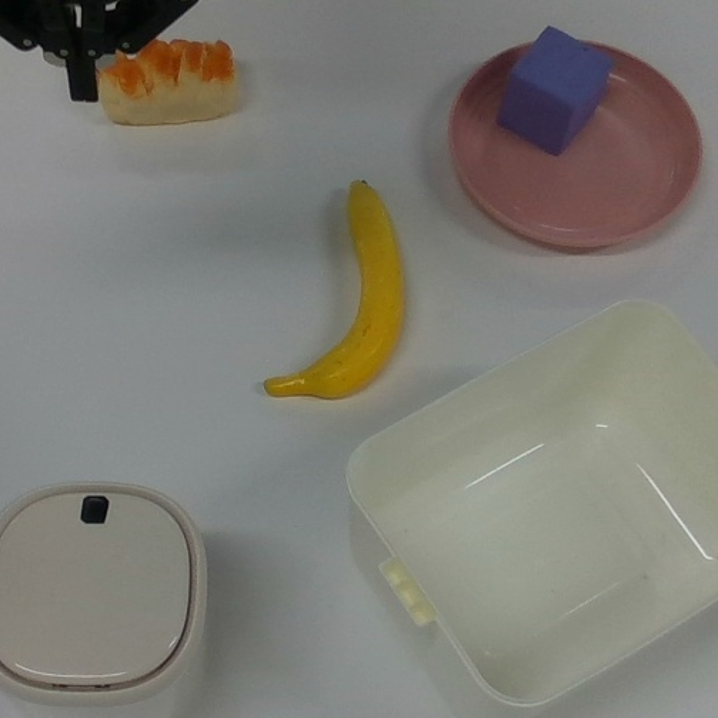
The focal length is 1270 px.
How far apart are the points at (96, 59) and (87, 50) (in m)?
0.01
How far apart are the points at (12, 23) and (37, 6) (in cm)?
2.4
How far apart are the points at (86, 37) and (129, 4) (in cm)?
2.9
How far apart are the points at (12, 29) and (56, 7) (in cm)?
3.3
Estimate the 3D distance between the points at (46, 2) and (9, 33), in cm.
3.7
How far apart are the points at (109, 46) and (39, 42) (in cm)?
3.6
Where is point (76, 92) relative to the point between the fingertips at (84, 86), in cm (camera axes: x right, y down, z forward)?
-0.3, 0.7, -1.3
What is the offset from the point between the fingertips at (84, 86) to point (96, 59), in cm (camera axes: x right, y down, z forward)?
1.1, -0.6, -3.0
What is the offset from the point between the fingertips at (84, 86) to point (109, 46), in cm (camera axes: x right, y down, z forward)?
1.9, -1.0, -3.9
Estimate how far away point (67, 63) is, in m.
0.67
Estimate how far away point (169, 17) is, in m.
0.64
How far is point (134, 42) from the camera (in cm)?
65.7
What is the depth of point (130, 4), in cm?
66.1
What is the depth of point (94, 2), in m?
0.62
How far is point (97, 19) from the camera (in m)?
0.63
